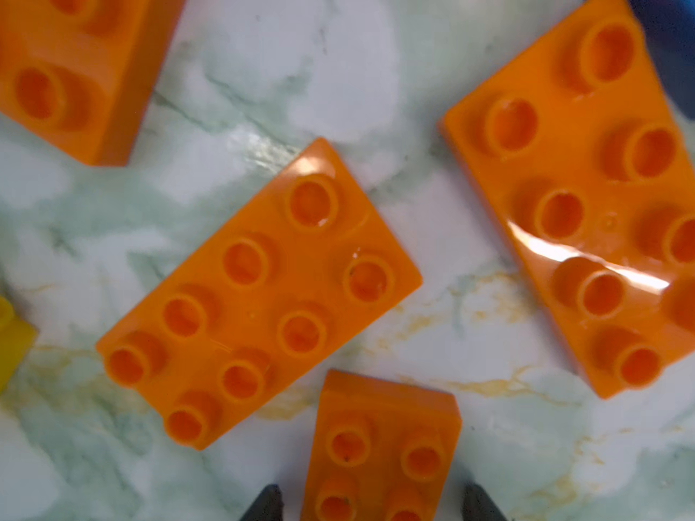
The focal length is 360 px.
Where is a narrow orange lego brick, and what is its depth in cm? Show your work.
Location: (373, 500)
Edges: (304, 494), (433, 519)
Size in the image = √((433 - 304)² + (519 - 494)²) = 131 px
True size ≈ 3.0 cm
Depth = focal length · true size / size in the image = 360 · 3.0 / 131 = 8.2 cm
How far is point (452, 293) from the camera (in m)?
0.08
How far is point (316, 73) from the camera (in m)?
0.07
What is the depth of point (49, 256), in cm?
8.1
